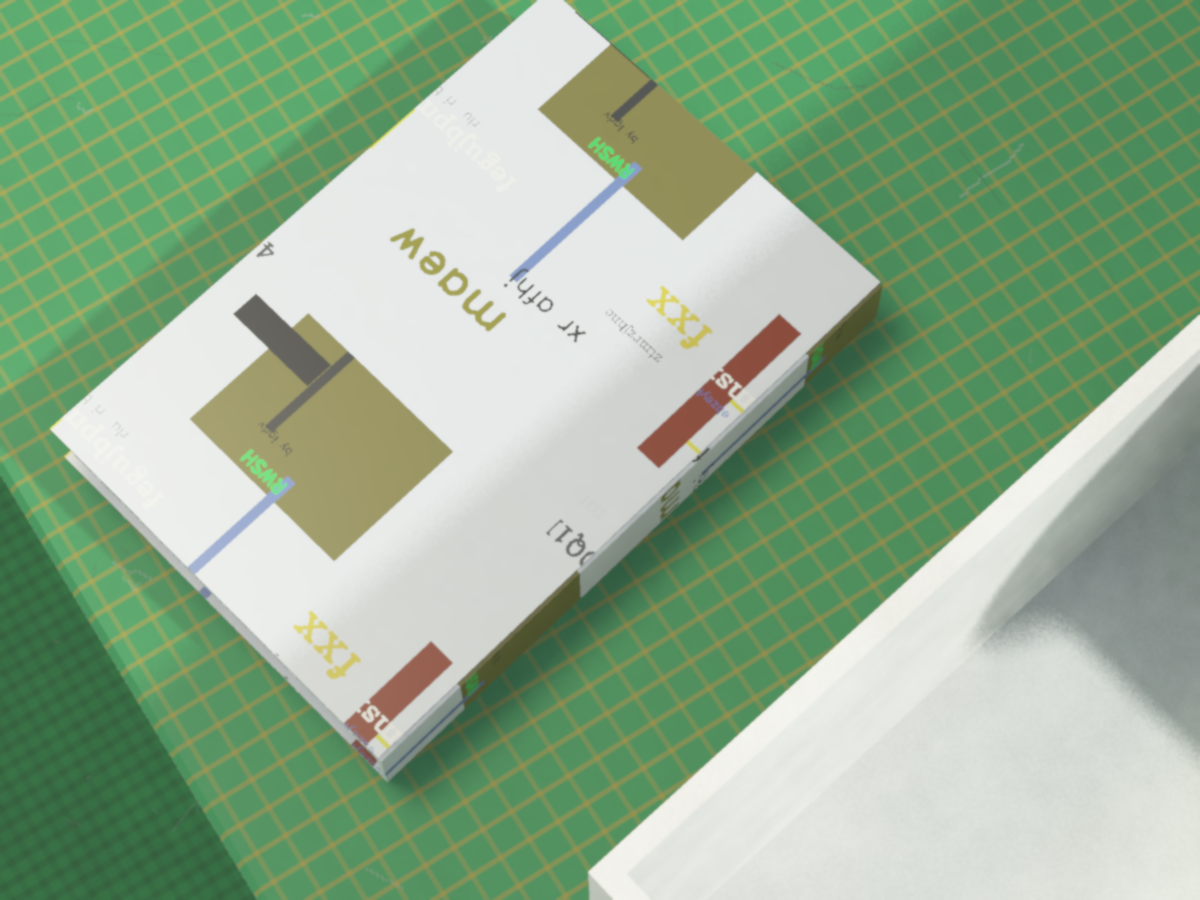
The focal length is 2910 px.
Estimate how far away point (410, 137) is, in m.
0.765
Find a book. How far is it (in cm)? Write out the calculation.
Position in the image: (468, 379)
Endpoints: (215, 608), (713, 134)
Apparent span = sqrt((713 - 215)**2 + (608 - 134)**2) = 688 px
True span ~ 17.9 cm
Depth = focal length * true span / apparent span = 2910 * 17.9 / 688 = 75.7 cm
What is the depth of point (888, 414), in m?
0.760
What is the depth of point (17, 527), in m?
1.704
